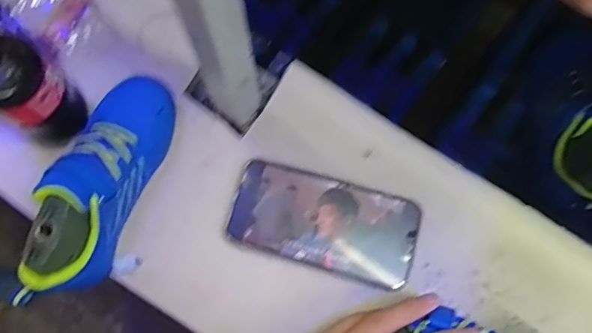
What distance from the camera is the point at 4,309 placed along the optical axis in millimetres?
1164

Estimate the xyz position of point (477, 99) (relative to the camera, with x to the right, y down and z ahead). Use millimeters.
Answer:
(199, -73, 556)

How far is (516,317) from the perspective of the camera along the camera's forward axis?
1.414ft

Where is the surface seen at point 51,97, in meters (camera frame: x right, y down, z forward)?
(-0.192, -0.054, 0.398)

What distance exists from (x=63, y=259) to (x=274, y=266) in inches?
6.67

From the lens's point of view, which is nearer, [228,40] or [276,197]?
[228,40]

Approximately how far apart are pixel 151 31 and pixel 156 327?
0.819 m

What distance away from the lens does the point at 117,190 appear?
1.322ft

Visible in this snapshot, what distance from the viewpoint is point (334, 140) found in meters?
0.470

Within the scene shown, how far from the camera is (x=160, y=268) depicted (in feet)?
1.450

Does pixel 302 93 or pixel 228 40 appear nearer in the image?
pixel 228 40

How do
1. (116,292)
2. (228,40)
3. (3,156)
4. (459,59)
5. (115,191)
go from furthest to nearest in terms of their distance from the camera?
(116,292) > (459,59) > (3,156) > (115,191) > (228,40)

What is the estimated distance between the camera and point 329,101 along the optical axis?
0.473 m

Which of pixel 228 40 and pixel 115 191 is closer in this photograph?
pixel 228 40

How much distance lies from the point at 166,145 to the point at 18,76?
0.430ft

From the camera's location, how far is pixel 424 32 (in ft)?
1.899

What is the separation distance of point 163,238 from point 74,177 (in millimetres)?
93

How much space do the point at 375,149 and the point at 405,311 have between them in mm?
151

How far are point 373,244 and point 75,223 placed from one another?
0.243 metres

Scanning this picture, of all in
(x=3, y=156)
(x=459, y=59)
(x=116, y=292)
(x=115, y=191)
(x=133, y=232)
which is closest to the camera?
(x=115, y=191)

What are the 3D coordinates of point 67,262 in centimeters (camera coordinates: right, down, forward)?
(-17.8, 7.5, 39.6)

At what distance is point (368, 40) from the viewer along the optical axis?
58.9 cm

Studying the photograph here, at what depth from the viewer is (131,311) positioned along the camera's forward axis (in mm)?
1147
